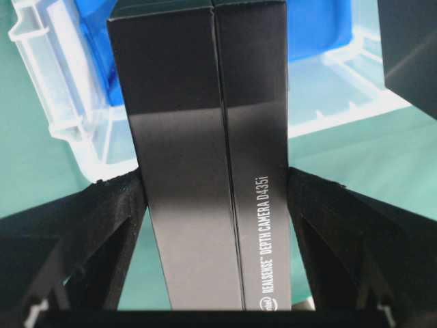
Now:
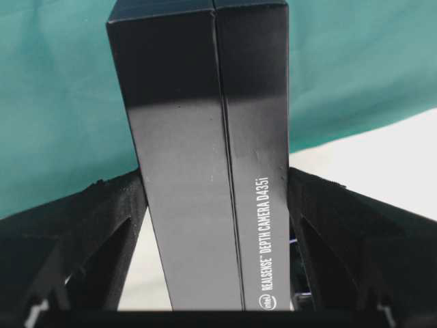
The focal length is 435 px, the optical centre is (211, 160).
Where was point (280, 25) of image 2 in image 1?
moved
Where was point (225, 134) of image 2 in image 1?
moved
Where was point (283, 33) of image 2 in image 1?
moved
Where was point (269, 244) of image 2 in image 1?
moved
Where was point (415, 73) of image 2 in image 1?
hidden
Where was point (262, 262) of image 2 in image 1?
moved
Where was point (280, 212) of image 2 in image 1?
moved
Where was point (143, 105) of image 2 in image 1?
moved
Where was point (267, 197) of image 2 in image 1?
moved
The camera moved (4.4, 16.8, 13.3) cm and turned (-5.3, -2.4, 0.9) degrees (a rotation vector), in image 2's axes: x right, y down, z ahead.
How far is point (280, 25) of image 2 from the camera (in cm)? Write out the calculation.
In image 1: it moved, so can't triangulate
Estimated depth ≈ 12.2 cm
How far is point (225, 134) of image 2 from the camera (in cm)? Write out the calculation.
In image 1: it moved, so can't triangulate
Estimated depth ≈ 14.3 cm
